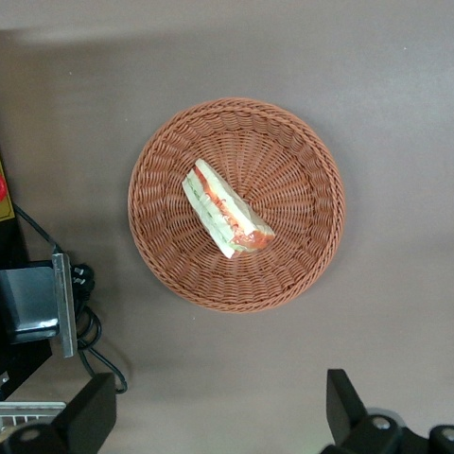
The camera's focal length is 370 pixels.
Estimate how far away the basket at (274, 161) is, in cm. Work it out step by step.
True size ≈ 28.8 cm
Edges: (129, 205), (343, 205)
Apparent size = 343 − 129 = 214 px
Depth = focal length × true size ÷ apparent size = 370 × 28.8 ÷ 214 = 49.8 cm
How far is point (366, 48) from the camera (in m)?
0.502
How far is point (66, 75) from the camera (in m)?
0.504
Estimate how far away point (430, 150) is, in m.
0.535
